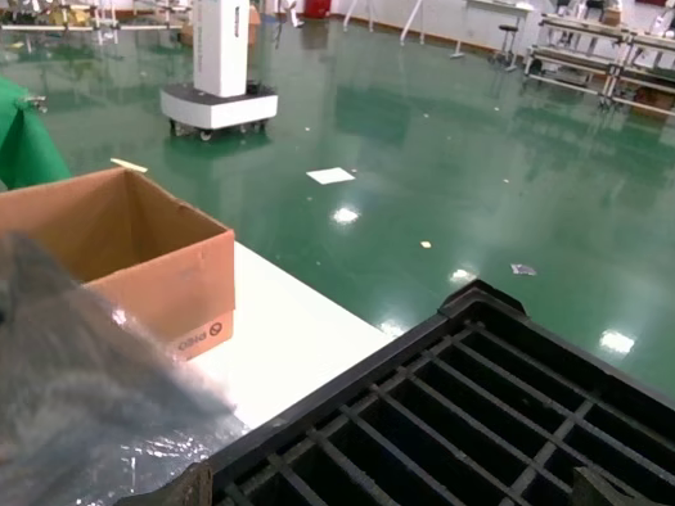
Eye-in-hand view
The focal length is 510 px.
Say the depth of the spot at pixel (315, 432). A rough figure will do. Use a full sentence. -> The spot at pixel (315, 432) lies at roughly 0.4 meters from the camera.
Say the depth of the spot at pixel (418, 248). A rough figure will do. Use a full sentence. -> The spot at pixel (418, 248) lies at roughly 2.4 meters from the camera.
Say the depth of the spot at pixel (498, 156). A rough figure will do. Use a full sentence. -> The spot at pixel (498, 156) lies at roughly 3.7 meters from the camera.
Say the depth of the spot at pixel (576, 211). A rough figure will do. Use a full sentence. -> The spot at pixel (576, 211) lies at roughly 3.0 meters from the camera.
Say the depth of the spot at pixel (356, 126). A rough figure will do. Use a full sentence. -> The spot at pixel (356, 126) lies at roughly 3.9 meters from the camera.
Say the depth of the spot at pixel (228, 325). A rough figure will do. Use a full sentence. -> The spot at pixel (228, 325) lies at roughly 0.7 meters from the camera.
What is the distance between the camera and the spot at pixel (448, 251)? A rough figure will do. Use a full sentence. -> The spot at pixel (448, 251) is at a depth of 2.4 meters.
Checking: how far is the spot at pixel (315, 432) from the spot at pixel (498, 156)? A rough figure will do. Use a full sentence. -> Measured in 3D, the distance from the spot at pixel (315, 432) to the spot at pixel (498, 156) is 3.6 meters.
